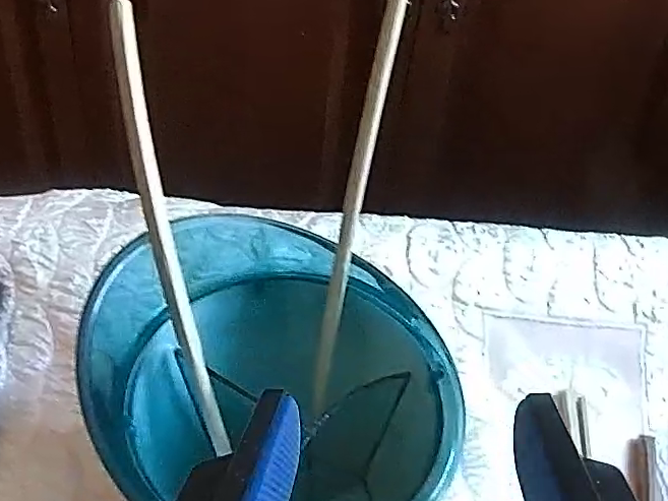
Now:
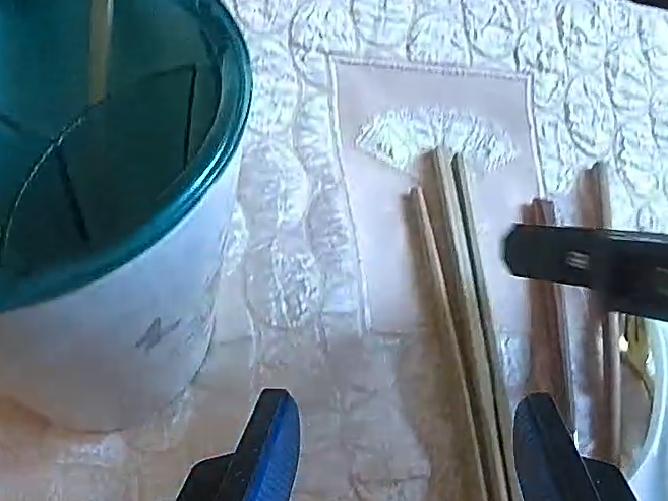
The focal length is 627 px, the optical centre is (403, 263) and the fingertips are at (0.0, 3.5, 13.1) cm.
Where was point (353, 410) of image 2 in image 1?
out of view
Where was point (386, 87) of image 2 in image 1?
[528, 338]
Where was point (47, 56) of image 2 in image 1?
[278, 339]
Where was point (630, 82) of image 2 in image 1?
out of view
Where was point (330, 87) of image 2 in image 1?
[483, 337]
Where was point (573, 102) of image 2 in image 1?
out of view
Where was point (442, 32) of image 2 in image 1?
[577, 289]
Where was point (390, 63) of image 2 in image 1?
[533, 317]
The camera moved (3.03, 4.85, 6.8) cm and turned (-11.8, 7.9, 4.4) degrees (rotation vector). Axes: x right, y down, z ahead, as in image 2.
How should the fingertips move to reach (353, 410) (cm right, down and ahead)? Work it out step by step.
In image 1: out of view, so can't triangulate
Depth ~ 22.1 cm
Right of the camera = (x - centre x) * depth / focal length = (353 - 403) * 22.1 / 627 = -1.8 cm
Down from the camera = (y - centre y) * depth / focal length = (410 - 263) * 22.1 / 627 = 5.2 cm
From the fingertips = (right, down, depth) - fingertips = (-1.8, 5.2, 22.1) - (0.0, 3.5, 13.1) = (-1.8, 1.7, 9.0) cm
Would the fingertips close on that exact spot? no
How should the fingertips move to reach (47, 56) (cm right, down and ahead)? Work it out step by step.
In image 1: (278, 339)
Lens distortion: too large to triangulate
Depth ~ 16.0 cm
Right of the camera ~ -10.8 cm
Down from the camera ~ -6.2 cm
From the fingertips = (right, down, depth) - fingertips = (-10.8, -6.2, 16.0) - (0.0, 3.5, 13.1) = (-10.8, -9.7, 2.9) cm
Would the fingertips close on that exact spot? no
